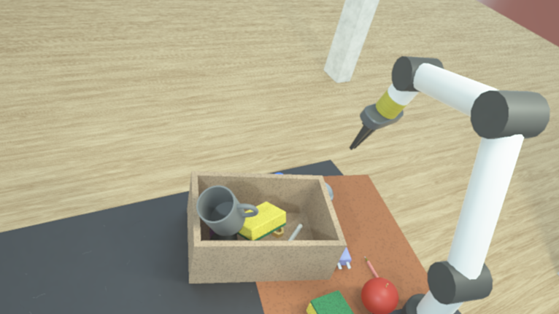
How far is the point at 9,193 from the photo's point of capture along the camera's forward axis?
1.783 m

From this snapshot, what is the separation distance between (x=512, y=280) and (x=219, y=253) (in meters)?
1.740

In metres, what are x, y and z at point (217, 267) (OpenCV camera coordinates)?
(-0.121, 0.214, 0.838)

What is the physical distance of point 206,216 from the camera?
2.835 ft

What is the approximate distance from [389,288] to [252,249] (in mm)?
288

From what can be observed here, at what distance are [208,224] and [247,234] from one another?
9.6 cm

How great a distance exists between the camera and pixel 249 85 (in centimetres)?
282.0

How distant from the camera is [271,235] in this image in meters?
0.994

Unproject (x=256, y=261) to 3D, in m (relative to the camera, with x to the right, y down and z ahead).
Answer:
(-0.046, 0.206, 0.849)

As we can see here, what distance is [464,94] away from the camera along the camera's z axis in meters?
0.767

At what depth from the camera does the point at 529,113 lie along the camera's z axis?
664mm

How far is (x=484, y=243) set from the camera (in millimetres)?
750

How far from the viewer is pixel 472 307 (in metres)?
1.851

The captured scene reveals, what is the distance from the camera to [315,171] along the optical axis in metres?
1.206

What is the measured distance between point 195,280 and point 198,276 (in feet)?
0.044

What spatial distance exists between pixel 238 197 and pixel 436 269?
0.442 meters

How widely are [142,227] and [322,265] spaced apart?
394 millimetres

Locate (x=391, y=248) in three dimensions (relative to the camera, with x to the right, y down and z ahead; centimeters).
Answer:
(26.9, 22.1, 104.7)
